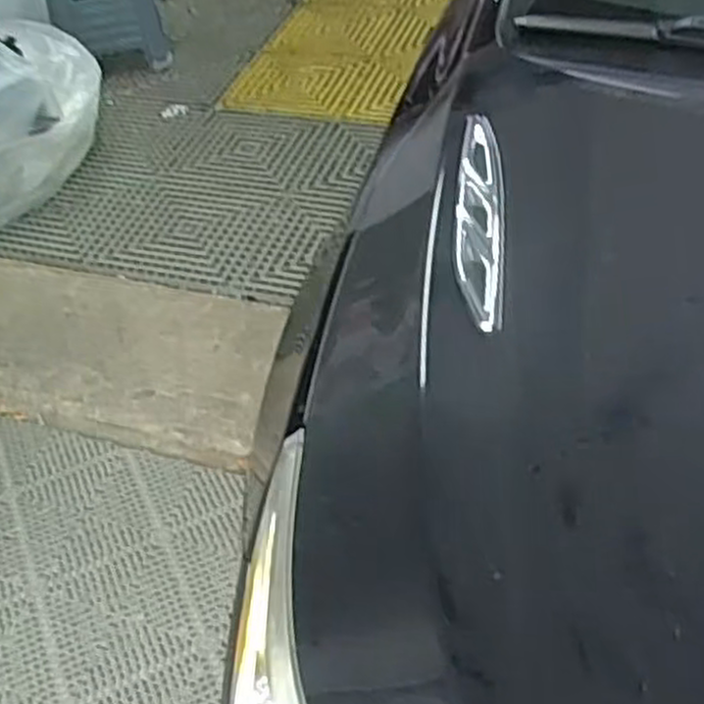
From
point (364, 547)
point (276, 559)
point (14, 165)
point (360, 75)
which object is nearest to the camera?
point (364, 547)

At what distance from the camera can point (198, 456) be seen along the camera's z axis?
66.34 inches

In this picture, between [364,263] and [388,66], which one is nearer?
[364,263]

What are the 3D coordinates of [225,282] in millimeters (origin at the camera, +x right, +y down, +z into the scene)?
(-319, -172, 1960)

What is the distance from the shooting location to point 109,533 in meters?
1.554

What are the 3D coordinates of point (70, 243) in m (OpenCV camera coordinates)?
(-0.706, -0.270, 1.944)

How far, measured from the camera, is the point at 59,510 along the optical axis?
61.78 inches

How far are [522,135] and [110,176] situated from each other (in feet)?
4.836

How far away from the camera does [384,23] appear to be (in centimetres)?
259.2

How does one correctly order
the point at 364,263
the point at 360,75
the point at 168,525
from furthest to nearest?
the point at 360,75 → the point at 168,525 → the point at 364,263

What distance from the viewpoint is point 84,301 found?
6.098 feet

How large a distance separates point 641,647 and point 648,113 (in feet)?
1.892

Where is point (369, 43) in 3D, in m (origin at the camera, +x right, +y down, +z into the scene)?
(0.050, -0.964, 2.533)

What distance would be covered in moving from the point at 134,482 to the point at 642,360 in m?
1.200

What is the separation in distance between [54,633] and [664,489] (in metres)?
1.198

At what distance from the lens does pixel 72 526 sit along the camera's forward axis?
1.551 meters

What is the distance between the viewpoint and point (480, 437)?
2.268 ft

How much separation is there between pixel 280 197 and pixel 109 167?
0.466m

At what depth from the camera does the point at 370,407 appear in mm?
744

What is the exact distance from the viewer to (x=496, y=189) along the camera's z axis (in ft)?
2.785

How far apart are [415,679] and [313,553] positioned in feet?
0.467

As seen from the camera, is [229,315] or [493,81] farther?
[229,315]
